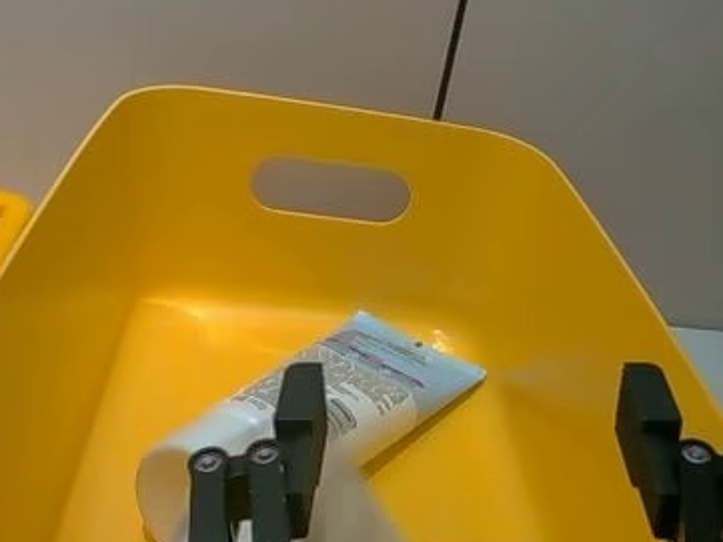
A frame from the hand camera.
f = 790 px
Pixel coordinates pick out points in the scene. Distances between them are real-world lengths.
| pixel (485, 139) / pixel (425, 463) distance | 159 mm |
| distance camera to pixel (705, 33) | 386 mm |
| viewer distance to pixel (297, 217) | 402 mm |
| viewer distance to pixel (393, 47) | 388 mm |
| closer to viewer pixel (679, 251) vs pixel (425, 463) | Pixel (425, 463) |
